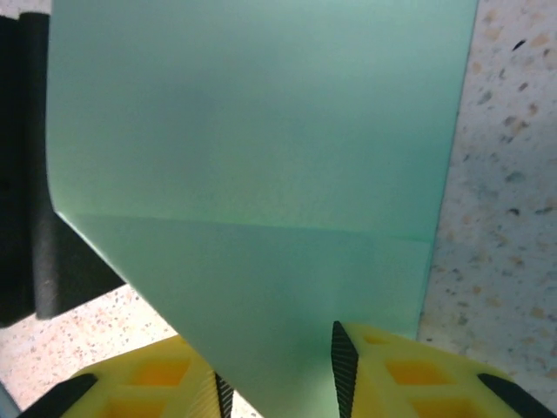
Pixel (9,97) and pixel (432,243): which is further from the camera?
=> pixel (432,243)
Estimate the camera's range to pixel (201,230).
=> about 72mm
So how far away from us is pixel (530,212) in this picture?
=> about 80mm
I want to know how far pixel (130,325) is from the camera.
=> about 178mm
Can you measure pixel (101,43) to pixel (9,97)?
=> about 20mm
